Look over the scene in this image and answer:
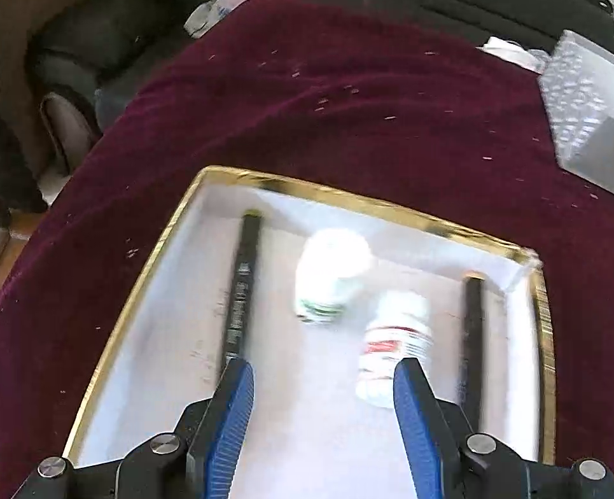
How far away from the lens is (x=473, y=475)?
0.063m

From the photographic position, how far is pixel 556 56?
38.0 cm

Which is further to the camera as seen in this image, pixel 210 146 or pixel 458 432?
pixel 210 146

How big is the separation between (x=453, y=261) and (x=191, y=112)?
24.0 centimetres

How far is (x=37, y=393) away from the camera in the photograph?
0.548ft

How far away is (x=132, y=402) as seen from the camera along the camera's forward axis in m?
0.175

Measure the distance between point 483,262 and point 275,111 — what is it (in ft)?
0.680

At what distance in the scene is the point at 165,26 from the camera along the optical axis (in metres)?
1.088

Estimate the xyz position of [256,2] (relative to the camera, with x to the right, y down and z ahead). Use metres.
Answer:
(-0.072, -0.344, 0.459)

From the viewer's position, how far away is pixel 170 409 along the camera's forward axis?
177 mm

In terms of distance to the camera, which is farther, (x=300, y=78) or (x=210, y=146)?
(x=300, y=78)

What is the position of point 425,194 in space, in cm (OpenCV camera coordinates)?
(9.3, -4.4, 29.4)

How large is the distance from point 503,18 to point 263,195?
124.1 cm

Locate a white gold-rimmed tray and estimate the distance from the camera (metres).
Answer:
(140, 325), 0.186 metres

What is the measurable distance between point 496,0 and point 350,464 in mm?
1334

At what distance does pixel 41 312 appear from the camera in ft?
0.631

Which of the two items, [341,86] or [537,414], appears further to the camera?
[341,86]

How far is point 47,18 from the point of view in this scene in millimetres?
806
